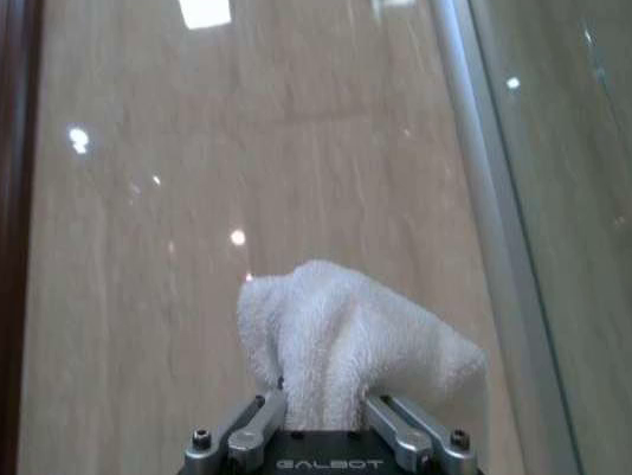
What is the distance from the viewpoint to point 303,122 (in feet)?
1.76

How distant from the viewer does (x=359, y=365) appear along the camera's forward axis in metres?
0.17

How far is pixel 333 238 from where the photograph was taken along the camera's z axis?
1.617 feet

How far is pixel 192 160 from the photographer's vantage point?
519mm

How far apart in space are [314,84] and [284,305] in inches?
15.83

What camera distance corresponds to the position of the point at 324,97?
54.8 cm

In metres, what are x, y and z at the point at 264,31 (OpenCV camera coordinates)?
(-0.077, -0.229, 0.576)

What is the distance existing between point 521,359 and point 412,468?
1.299 ft

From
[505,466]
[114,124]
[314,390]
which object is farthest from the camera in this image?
[114,124]

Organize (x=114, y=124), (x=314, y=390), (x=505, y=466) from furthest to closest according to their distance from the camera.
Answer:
(x=114, y=124) → (x=505, y=466) → (x=314, y=390)

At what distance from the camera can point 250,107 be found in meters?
0.54

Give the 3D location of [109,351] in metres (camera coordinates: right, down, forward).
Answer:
(-0.253, 0.104, 0.451)

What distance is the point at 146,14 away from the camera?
583 millimetres

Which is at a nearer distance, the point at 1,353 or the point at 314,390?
the point at 314,390

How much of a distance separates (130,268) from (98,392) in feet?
0.39

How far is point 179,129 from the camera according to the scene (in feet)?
1.74

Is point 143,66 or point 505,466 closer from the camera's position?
point 505,466

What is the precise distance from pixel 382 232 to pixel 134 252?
32.1 centimetres

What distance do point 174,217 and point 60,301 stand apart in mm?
162

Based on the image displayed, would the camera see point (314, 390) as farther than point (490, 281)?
No

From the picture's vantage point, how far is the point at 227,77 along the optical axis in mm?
554

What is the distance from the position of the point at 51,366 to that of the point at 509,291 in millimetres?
563

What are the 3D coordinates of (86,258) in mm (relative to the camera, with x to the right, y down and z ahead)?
(-297, 20, 481)
